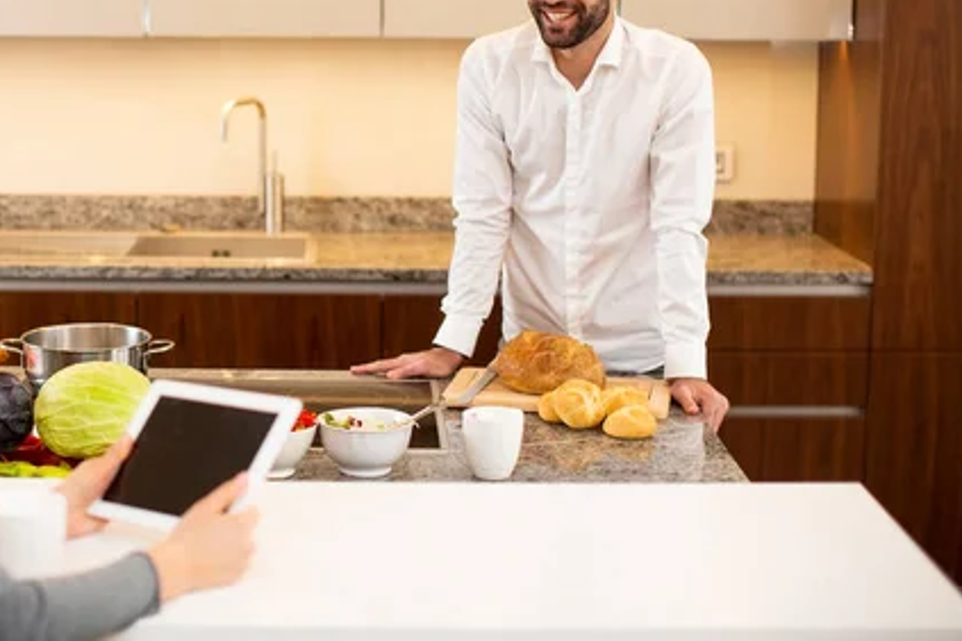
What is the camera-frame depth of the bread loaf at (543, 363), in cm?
253.7
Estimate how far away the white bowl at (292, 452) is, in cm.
217.0
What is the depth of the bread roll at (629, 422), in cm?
234.6
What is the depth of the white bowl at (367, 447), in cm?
215.0
